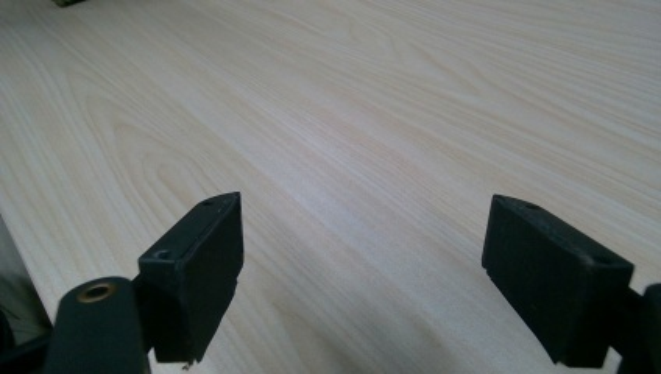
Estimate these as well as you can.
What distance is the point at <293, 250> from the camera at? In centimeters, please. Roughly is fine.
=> Around 15cm
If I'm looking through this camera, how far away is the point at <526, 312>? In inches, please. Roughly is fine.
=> Around 3in
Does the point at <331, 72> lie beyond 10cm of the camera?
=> Yes
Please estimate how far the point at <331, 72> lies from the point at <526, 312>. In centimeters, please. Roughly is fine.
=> Around 19cm
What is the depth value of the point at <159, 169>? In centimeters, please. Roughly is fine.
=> Around 18cm
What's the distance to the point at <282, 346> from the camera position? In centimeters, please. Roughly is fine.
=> Around 13cm
